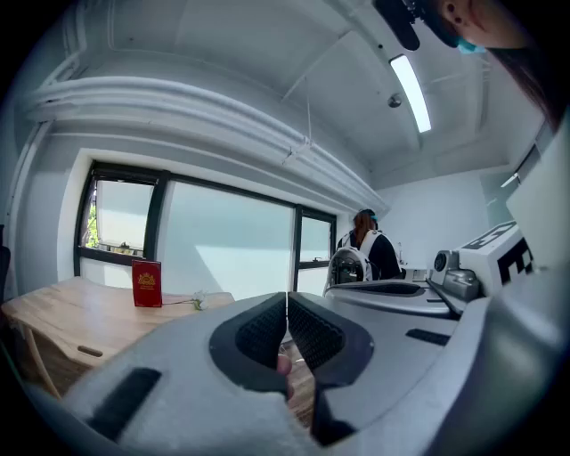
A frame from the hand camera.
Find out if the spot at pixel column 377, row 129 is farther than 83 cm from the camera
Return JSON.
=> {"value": true}
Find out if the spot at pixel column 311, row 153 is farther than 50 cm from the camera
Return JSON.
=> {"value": true}
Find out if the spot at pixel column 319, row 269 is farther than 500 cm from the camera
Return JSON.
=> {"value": false}
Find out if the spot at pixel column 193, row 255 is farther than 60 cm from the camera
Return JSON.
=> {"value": true}
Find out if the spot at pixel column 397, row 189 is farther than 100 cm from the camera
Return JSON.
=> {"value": true}
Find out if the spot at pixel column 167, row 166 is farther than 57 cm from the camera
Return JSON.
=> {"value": true}
